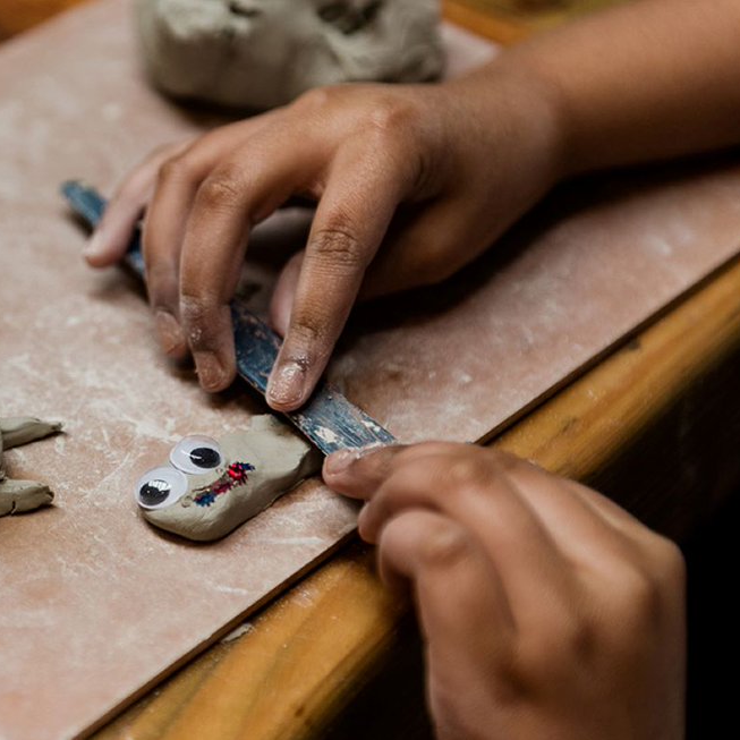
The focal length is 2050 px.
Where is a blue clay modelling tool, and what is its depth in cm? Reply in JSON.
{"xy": [258, 355], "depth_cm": 58.6}
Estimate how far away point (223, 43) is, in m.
0.671
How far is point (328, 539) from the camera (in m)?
0.543
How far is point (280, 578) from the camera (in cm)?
53.4
